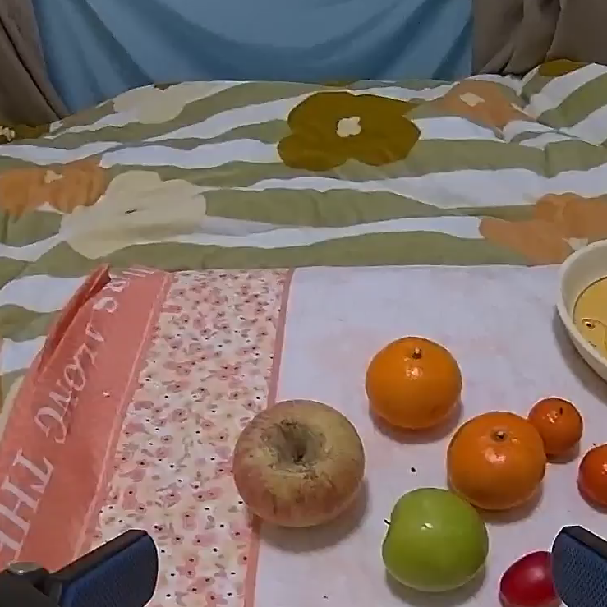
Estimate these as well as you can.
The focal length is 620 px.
From which side of the photo should a sideways-moving cover start so that the green apple at <435, 545> stays visible longer than the large yellow-red apple at <298, 457>, right or left?
Answer:
Left
Counting objects from the left edge of the photo, would the green apple at <435, 545> be counted before the large yellow-red apple at <298, 457>?
Answer:
No
To protect a centred gripper from the cream bowl at <600, 260>, on which side should a bumper pad go, left or right?
Answer:
Right
